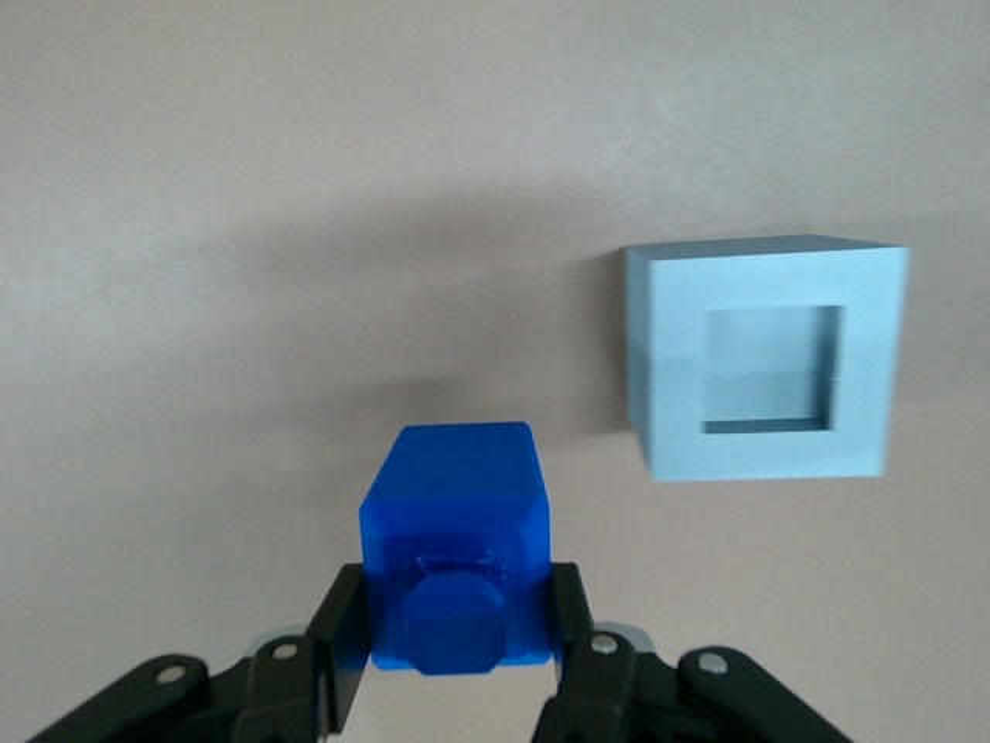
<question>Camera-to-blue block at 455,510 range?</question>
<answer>13.9 cm</answer>
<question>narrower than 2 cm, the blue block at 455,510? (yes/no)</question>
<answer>No</answer>
